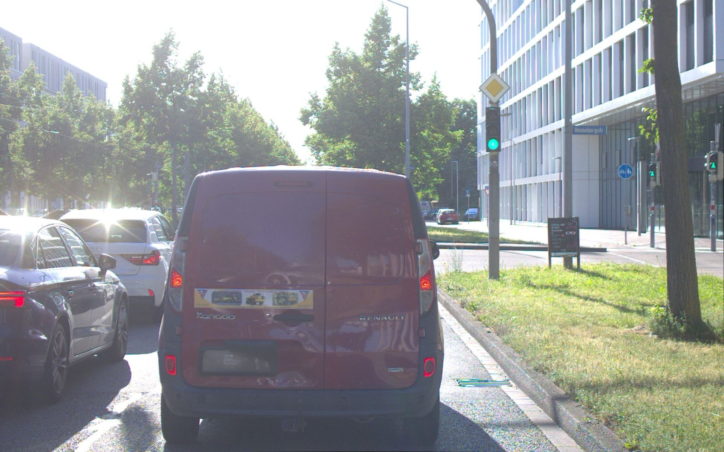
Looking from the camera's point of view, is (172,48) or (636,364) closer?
(636,364)

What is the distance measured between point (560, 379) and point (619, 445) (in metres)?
2.67

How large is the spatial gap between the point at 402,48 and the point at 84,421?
2447 inches

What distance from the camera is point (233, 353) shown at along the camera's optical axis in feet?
24.9

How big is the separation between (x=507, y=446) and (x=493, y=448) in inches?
7.3

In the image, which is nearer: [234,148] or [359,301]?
[359,301]

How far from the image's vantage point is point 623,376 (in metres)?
10.3

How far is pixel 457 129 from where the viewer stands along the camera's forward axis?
68.9 m

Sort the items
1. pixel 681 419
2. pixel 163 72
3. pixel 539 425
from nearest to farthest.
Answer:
pixel 681 419 < pixel 539 425 < pixel 163 72

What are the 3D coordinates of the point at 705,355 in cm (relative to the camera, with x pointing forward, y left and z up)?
(1208, -323, -125)

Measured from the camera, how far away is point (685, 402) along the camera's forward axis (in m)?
9.08

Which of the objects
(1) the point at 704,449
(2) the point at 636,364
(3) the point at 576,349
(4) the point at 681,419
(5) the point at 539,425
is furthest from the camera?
(3) the point at 576,349

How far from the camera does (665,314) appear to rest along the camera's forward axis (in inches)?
662

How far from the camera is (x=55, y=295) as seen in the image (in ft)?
31.5

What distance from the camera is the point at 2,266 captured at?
30.8ft

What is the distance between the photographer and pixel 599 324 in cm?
1486

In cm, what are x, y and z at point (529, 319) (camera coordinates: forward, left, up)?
(1540, -203, -116)

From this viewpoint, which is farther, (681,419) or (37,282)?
(37,282)

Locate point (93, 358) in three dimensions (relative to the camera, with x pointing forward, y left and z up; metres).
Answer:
(10.76, 2.22, -1.14)

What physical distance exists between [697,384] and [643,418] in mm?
1753

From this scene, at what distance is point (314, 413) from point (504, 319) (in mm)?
8328

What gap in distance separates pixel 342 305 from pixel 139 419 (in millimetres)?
2356

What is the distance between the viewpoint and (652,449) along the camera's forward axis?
24.3ft
